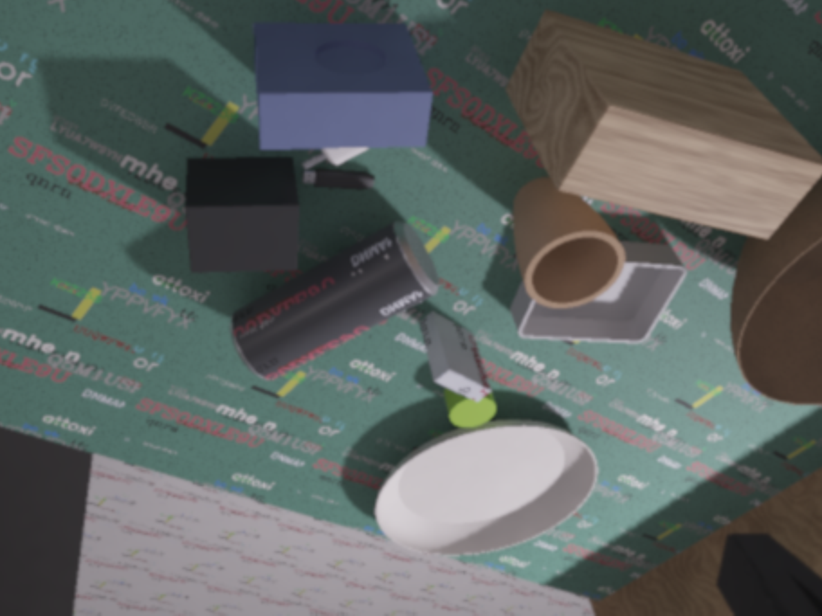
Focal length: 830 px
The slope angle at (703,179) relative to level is 0°.
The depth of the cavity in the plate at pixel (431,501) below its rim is 21 mm.
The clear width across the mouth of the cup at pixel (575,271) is 53 mm.
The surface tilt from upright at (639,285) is 89°.
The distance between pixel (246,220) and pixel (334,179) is 68 mm.
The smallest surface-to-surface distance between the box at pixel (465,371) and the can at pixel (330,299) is 49 mm.
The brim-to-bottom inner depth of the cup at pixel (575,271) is 62 mm.
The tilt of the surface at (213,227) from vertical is 90°.
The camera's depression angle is 44°.
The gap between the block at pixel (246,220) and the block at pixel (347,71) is 53 mm.
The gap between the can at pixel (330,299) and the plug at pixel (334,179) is 26 mm.
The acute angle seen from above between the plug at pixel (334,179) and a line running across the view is 12°.
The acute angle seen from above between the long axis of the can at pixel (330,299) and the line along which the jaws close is 32°.
